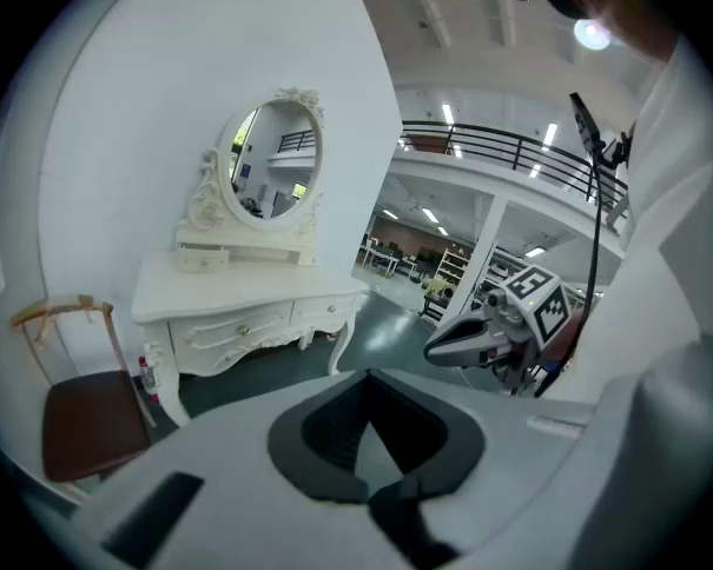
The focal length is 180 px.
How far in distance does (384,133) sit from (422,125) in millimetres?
3180

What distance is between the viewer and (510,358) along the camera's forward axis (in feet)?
0.593

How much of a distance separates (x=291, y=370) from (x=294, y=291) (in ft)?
2.791

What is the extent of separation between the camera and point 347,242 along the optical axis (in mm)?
1432

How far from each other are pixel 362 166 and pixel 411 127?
3.574 m

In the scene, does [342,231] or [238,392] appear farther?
[342,231]

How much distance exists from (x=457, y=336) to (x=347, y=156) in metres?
1.226

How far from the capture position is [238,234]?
2.371 ft

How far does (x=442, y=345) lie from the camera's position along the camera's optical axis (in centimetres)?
21.3

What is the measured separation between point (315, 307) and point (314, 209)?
1.959 feet

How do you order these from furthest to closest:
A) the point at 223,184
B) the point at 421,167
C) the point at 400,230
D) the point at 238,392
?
the point at 400,230 > the point at 421,167 > the point at 238,392 > the point at 223,184

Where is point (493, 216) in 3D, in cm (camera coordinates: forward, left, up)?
(247.7, -232.6, 119.0)

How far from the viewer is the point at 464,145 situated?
2.736 metres

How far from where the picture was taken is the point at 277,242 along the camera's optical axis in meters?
0.896

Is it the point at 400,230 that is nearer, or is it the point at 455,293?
the point at 455,293

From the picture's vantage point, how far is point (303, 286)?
2.378 ft

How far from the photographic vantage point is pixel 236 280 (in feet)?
1.803

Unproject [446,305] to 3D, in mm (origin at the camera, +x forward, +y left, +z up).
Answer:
(3303, -1784, -411)

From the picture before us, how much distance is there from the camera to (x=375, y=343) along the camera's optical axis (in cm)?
195.7

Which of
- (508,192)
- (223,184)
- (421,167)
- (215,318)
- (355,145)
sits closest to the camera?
(215,318)

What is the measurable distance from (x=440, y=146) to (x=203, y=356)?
4683 mm

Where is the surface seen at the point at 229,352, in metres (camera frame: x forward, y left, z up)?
(0.479, 0.406, -0.215)

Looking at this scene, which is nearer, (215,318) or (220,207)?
(215,318)
